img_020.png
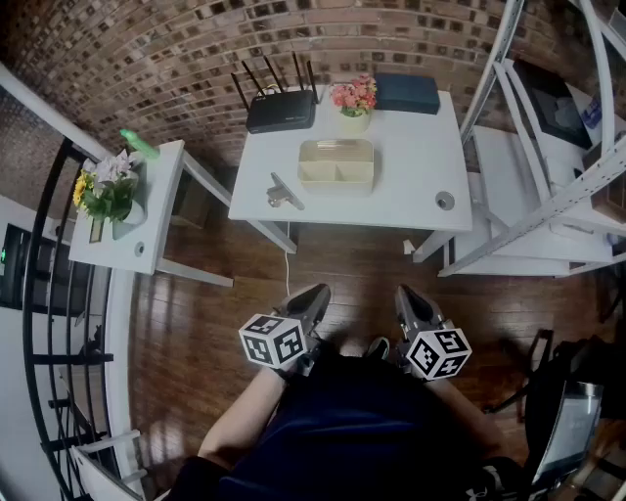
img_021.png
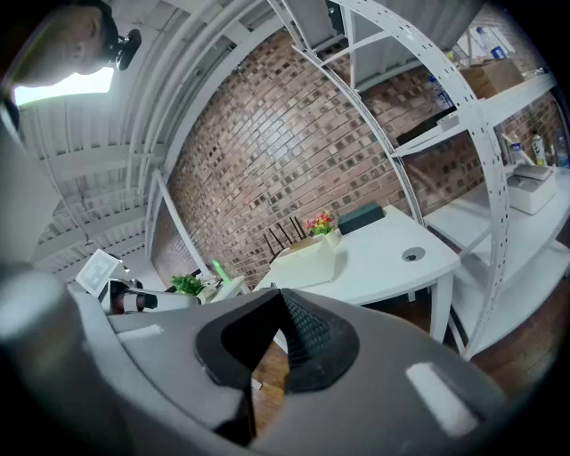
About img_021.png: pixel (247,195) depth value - 1.059 m
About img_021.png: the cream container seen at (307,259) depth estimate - 0.404 m
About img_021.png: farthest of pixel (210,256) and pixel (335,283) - pixel (210,256)
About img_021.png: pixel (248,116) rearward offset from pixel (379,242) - 0.404 m
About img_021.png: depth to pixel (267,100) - 0.736 m
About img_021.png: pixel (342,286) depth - 0.354 m
